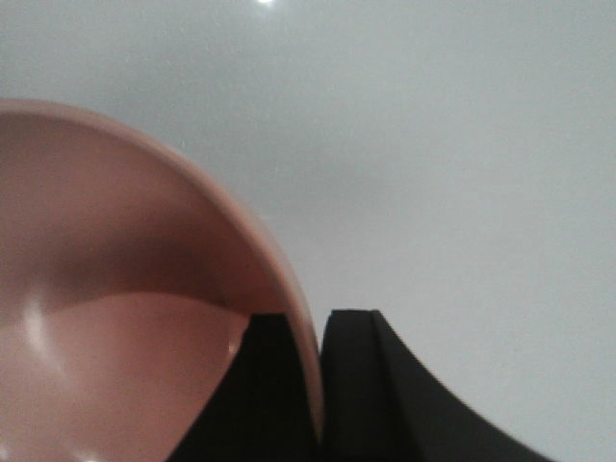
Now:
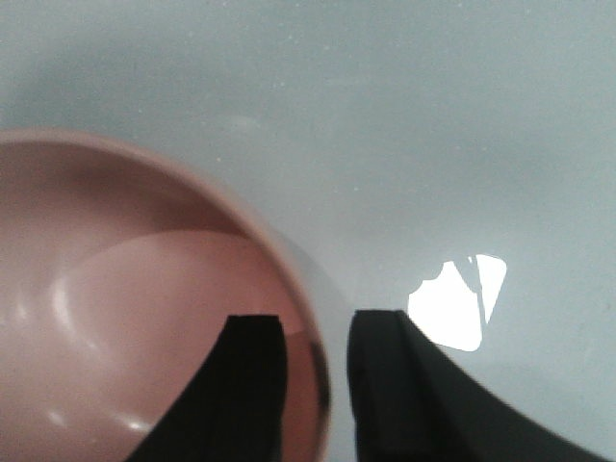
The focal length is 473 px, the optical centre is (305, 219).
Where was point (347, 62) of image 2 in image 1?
[371, 206]
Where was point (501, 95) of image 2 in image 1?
[451, 231]
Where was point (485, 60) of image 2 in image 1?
[442, 212]
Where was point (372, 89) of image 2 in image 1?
[384, 222]
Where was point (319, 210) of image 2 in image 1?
[350, 287]
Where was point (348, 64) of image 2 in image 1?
[372, 207]
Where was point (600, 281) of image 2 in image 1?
[509, 339]
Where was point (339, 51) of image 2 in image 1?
[367, 200]
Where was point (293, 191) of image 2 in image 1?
[335, 274]
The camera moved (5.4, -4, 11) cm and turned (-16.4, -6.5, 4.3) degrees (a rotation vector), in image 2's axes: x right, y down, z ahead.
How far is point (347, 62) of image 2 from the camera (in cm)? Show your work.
Same point in image 1: (371, 206)
Lens distortion: small
Without the rotation = (371, 206) rotated by (16.4, 6.5, -4.3) degrees = (426, 56)
Shift in x = 426 − 347 = 79 px
Pixels from centre = 426 − 305 = 121 px
Depth = (focal length × move right − pixels from centre × move ahead) ÷ shift = (473 × 5.4 − 121 × 11) ÷ 79 = (2554.2 − 1331) ÷ 79 = 1223.2 ÷ 79 = 15.5 cm
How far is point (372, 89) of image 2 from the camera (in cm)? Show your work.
Same point in image 1: (384, 222)
Lens distortion: small
Without the rotation = (384, 222) rotated by (16.4, 6.5, -4.3) degrees = (440, 73)
Shift in x = 440 − 372 = 68 px
Pixels from centre = 440 − 305 = 135 px
Depth = (focal length × move right − pixels from centre × move ahead) ÷ shift = (473 × 5.4 − 135 × 11) ÷ 68 = (2554.2 − 1485) ÷ 68 = 1069.2 ÷ 68 = 15.7 cm
